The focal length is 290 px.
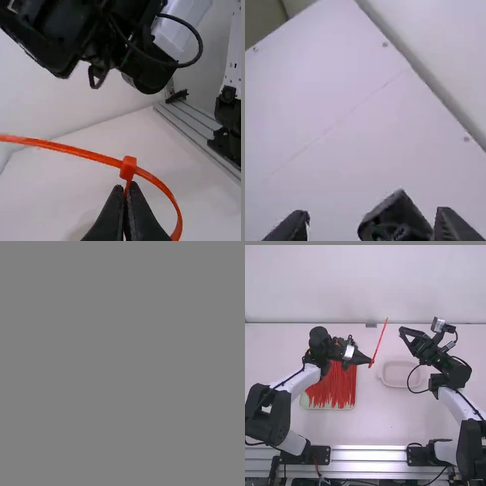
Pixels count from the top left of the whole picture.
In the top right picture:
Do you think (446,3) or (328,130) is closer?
(446,3)

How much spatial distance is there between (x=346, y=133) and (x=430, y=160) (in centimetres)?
28.0

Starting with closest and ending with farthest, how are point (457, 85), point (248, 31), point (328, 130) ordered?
point (457, 85)
point (328, 130)
point (248, 31)

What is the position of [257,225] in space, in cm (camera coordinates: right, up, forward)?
(-31.7, -30.8, 86.7)

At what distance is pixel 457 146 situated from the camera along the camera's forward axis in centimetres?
93.6

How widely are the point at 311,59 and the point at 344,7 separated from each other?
8.66 inches

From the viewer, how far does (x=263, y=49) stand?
38.05 inches

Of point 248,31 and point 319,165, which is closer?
point 319,165

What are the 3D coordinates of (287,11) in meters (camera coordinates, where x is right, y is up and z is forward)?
(-0.622, 0.865, 2.319)

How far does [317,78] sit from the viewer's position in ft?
3.128

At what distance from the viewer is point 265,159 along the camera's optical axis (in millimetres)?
902

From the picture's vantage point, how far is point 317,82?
0.951 metres

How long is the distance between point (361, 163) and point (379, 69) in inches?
12.31

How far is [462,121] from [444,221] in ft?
3.102

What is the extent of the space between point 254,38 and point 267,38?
151.0cm

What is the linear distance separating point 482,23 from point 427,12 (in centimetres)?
18.3

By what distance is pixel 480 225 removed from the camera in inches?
35.16

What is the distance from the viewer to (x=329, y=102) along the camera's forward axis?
0.941 m

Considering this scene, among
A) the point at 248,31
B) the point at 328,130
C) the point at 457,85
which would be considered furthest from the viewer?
the point at 248,31

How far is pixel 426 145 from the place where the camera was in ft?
3.055

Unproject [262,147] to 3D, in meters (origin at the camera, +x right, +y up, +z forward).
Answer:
(-0.317, -0.083, 0.908)

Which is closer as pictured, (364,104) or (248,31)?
(364,104)

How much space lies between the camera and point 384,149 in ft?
3.027
